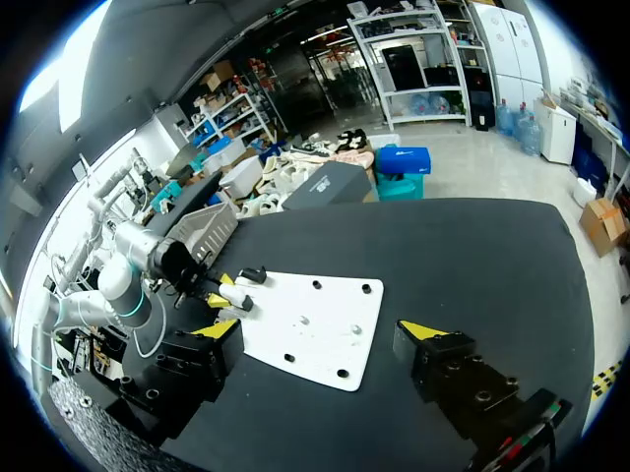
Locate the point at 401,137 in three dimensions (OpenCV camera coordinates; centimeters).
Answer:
(106.3, -143.3, 228.3)

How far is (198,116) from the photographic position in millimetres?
3266

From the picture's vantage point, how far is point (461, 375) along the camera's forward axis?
0.054 metres

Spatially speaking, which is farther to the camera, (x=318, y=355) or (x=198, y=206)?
(x=198, y=206)

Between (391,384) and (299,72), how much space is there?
4741 millimetres

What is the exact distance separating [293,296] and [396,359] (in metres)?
0.186

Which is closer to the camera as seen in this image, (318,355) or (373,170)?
(318,355)

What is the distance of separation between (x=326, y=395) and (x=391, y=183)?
4.008ft

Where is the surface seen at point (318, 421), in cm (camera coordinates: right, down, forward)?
(-0.1, 21.7, 19.1)

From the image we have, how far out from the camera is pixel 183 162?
309.2 cm

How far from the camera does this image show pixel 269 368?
266 millimetres

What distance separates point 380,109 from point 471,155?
7.477 feet

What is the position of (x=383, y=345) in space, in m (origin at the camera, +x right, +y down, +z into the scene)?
(0.080, 0.124, 0.231)

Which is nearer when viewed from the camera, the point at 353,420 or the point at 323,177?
the point at 353,420

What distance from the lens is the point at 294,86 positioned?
3342mm

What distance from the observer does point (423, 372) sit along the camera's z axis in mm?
68

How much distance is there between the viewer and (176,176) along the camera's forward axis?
3137 millimetres

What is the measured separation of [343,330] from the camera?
259 millimetres

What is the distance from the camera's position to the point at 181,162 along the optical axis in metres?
3.087

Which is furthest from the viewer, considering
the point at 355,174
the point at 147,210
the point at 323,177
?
the point at 147,210

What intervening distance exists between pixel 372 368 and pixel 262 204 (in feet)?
2.992

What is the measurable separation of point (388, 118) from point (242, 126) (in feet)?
8.484

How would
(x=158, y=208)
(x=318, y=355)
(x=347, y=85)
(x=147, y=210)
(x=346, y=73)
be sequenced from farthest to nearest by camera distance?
(x=347, y=85)
(x=346, y=73)
(x=147, y=210)
(x=158, y=208)
(x=318, y=355)
